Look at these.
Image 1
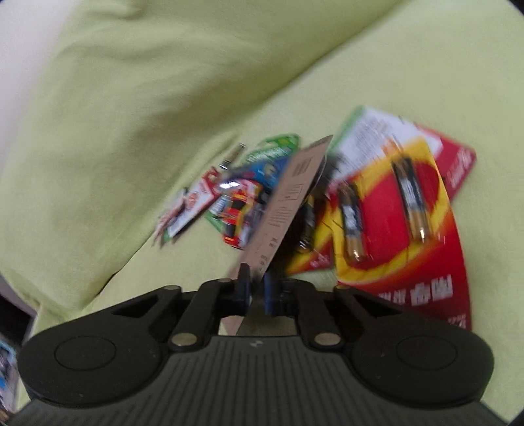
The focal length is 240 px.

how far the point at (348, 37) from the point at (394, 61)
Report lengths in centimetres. 13.1 centimetres
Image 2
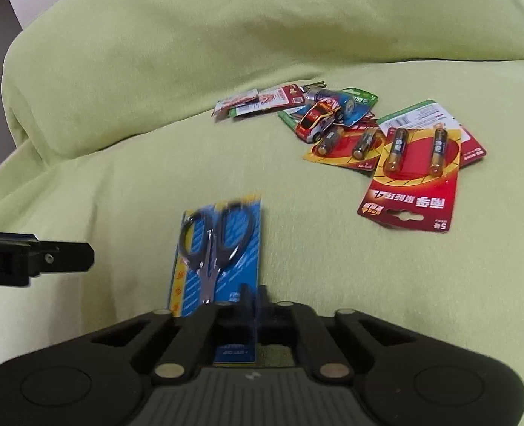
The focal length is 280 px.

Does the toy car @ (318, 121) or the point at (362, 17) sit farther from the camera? the point at (362, 17)
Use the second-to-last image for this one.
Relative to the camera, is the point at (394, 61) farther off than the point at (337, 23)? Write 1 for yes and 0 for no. 0
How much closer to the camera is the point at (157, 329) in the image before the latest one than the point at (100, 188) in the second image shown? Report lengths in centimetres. 35.0 centimetres
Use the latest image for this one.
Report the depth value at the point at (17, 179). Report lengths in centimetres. 56.2 centimetres
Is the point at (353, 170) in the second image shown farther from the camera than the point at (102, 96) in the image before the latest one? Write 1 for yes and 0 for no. 0
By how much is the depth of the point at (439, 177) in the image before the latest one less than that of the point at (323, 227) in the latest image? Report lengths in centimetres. 9.4 centimetres
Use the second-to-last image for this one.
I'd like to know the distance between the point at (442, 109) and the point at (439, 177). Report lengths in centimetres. 6.9 centimetres
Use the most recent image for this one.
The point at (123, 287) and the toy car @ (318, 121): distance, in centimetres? 25.4 centimetres
